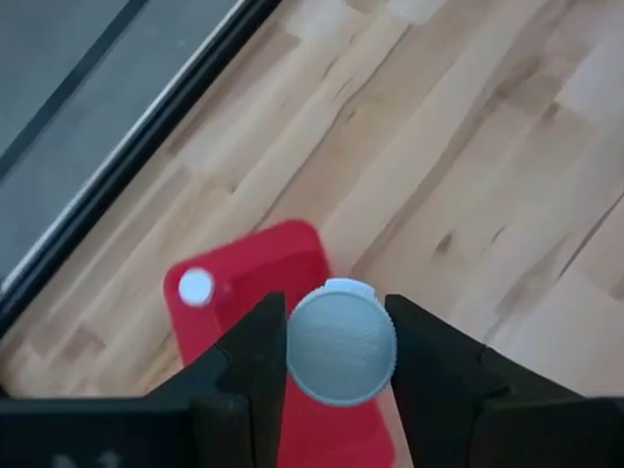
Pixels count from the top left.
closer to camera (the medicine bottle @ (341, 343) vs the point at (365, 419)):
medicine bottle @ (341, 343)
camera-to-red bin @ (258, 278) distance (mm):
373
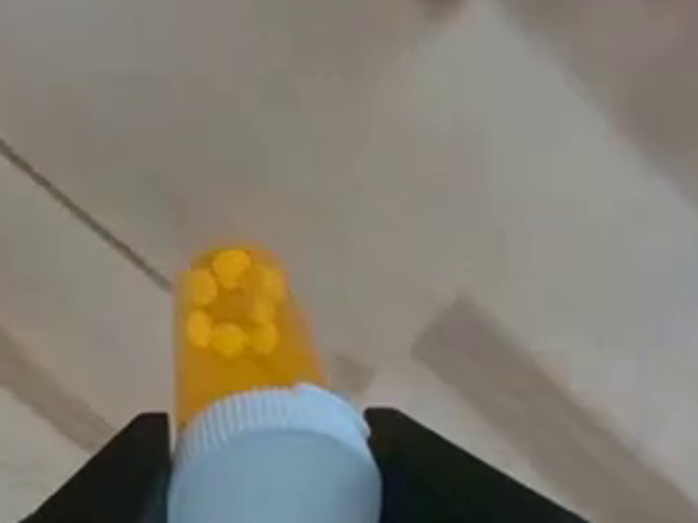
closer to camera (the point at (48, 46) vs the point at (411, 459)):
point at (411, 459)
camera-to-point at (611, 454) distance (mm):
203
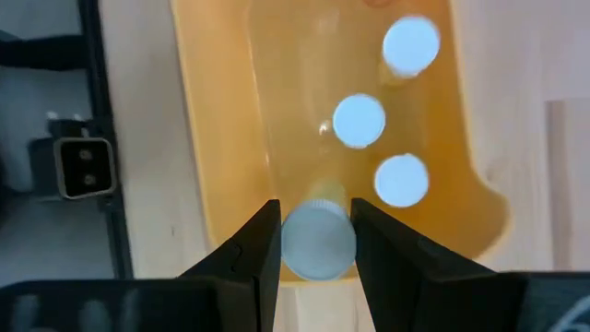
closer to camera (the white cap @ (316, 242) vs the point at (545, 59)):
white cap @ (316, 242)
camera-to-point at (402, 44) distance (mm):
146
